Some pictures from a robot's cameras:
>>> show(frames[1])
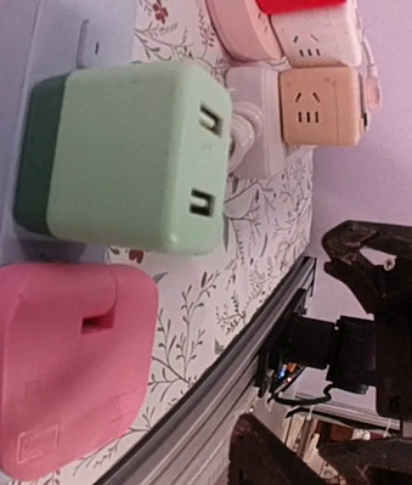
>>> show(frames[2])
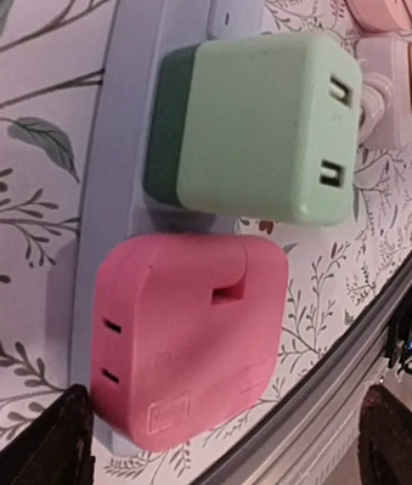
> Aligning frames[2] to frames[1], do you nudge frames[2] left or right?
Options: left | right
left
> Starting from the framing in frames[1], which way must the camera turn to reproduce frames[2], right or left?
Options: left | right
left
